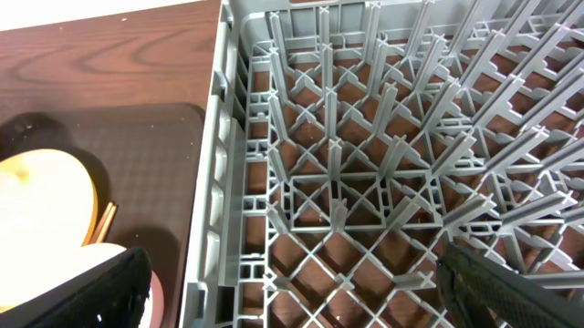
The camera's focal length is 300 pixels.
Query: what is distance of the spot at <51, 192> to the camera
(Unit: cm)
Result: 35.3cm
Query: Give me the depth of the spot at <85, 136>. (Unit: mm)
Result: 390mm
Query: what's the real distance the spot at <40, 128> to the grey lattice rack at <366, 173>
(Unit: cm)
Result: 43.7cm
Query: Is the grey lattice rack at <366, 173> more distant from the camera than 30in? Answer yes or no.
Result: no
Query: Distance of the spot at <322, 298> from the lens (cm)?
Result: 27.4cm
